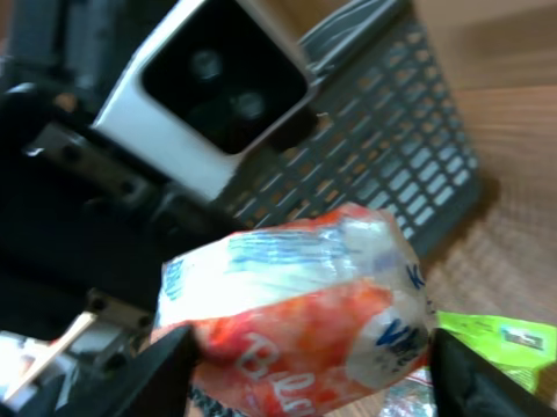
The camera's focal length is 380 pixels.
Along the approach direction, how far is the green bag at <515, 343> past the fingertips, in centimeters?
About 17 cm

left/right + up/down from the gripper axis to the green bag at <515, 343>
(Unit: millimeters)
Right by 171 mm and down by 165 mm

